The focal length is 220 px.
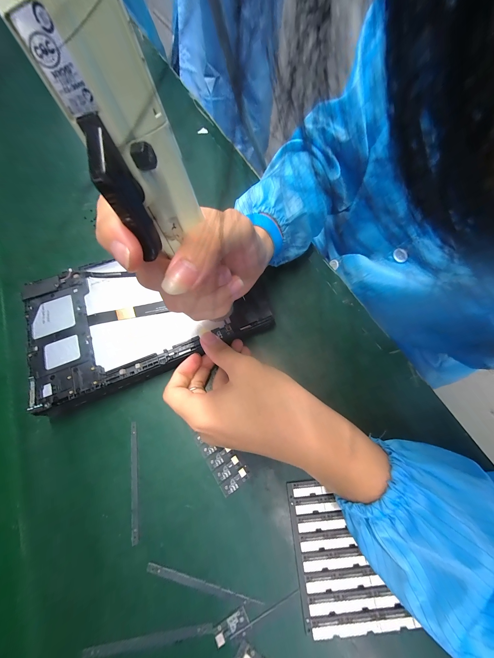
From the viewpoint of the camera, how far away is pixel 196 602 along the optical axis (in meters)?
0.166

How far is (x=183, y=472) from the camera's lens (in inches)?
7.91

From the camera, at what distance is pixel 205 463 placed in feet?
0.665

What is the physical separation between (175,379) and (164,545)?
13.3 centimetres

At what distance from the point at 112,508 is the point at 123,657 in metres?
0.092

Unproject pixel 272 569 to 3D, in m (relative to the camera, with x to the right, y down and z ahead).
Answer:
(0.021, 0.194, 0.175)

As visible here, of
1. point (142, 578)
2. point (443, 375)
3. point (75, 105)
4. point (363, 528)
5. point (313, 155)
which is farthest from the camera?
point (443, 375)

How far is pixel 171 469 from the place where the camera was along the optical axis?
0.202m

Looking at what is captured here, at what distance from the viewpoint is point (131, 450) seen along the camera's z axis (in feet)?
0.676

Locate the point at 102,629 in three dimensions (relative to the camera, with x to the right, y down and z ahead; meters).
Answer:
(-0.108, 0.225, 0.162)

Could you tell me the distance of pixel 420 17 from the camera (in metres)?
0.179

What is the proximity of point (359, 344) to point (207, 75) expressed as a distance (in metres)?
0.789

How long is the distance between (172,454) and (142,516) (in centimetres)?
5.0

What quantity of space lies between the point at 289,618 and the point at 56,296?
1.186 feet

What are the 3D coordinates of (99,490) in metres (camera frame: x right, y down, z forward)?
(-0.132, 0.145, 0.194)

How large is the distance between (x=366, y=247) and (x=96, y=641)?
0.499 metres

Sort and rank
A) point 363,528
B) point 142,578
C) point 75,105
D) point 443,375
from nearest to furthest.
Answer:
point 75,105 → point 363,528 → point 142,578 → point 443,375

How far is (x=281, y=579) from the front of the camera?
0.172 m

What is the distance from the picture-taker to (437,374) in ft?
1.247

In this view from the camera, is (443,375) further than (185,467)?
Yes

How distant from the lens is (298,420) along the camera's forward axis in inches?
5.88

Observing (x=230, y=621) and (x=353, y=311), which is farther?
(x=353, y=311)

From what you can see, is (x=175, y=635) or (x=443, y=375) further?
(x=443, y=375)
